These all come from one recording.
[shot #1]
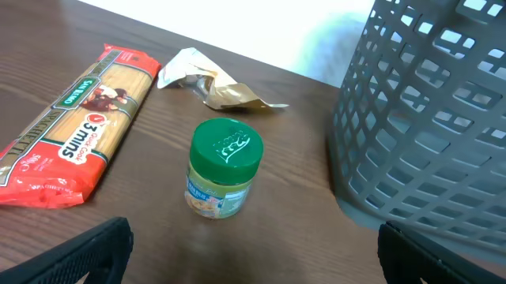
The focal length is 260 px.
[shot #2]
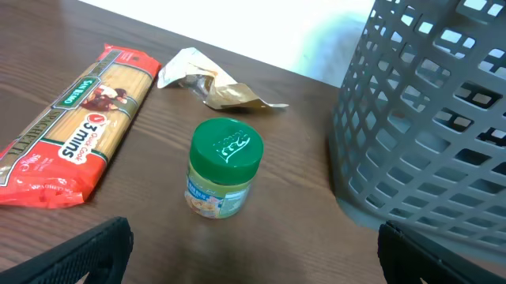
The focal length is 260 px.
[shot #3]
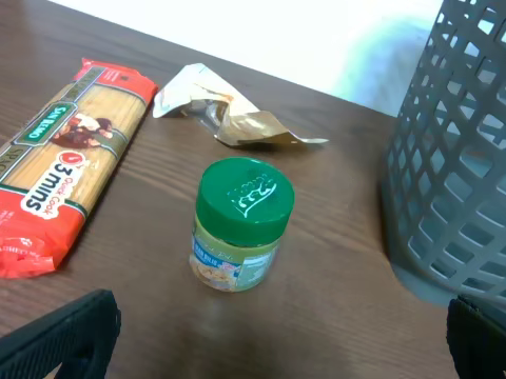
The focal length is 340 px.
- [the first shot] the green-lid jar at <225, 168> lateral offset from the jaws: Left: 23 mm
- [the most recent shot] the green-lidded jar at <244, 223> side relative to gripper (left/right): Left
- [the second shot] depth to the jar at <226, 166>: 209 mm
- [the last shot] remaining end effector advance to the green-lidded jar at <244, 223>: 109 mm
